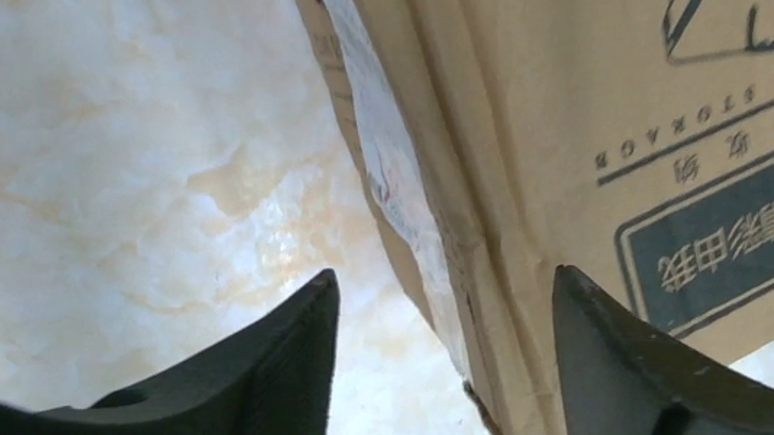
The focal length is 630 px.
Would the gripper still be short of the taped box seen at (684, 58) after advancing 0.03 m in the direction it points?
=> yes
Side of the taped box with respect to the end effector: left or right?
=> right
